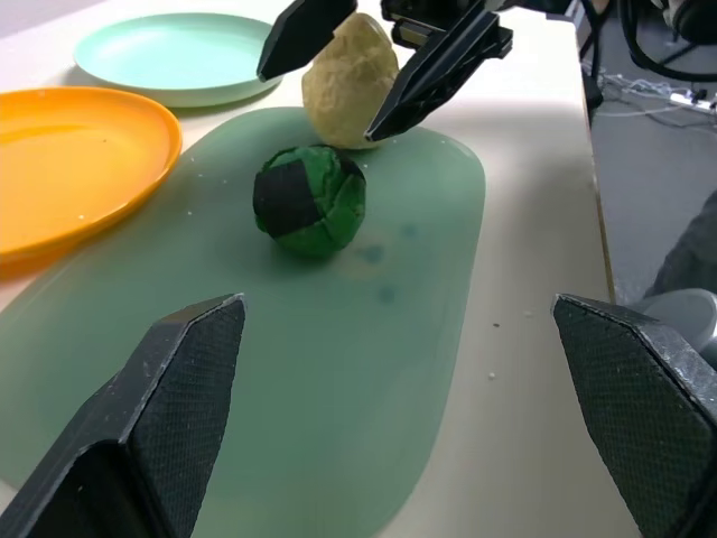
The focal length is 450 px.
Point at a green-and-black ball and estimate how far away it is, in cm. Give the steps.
Position in the image: (309, 189)
Endpoints: (253, 201), (364, 201)
Span in pixels = 364 - 253 = 111 px
Physical span ≈ 5.5 cm
Depth = focal length × physical span / span in pixels = 450 × 5.5 / 111 = 22.3 cm
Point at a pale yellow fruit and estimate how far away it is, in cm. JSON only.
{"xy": [350, 79], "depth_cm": 27.7}
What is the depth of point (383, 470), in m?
0.167
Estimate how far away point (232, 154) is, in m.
0.318
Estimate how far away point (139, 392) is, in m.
0.062
